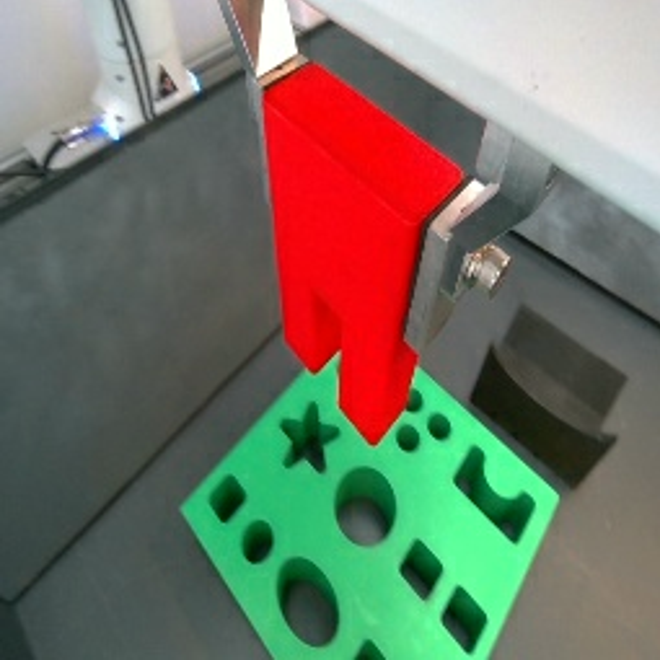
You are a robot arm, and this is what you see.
Prompt: Report the depth value at the spot at (198, 40).
Options: 91.3 cm | 43.0 cm | 20.3 cm
Response: 91.3 cm

Prompt: Is it the spot at (244, 622) or the spot at (254, 22) that's closer to the camera?
Options: the spot at (244, 622) | the spot at (254, 22)
Response: the spot at (254, 22)

Prompt: How far does the spot at (643, 392) lie from the point of view of this shot?
Options: 45.8 cm | 25.8 cm | 14.5 cm | 81.5 cm
Response: 45.8 cm

Prompt: The spot at (389, 355) or the spot at (195, 410): which one is farther away from the camera?
Options: the spot at (389, 355) | the spot at (195, 410)
Response: the spot at (195, 410)

Prompt: Report the depth value at the spot at (154, 583).
Options: 35.5 cm | 79.2 cm | 53.0 cm | 118.4 cm
Response: 35.5 cm

Prompt: Measure the spot at (643, 392) to the spot at (389, 355), straight line.
Options: 45.8 cm | 88.6 cm | 23.7 cm
Response: 45.8 cm

Prompt: how far away is the spot at (244, 622) from the spot at (195, 410)
Options: 16.9 cm | 9.4 cm
Response: 16.9 cm

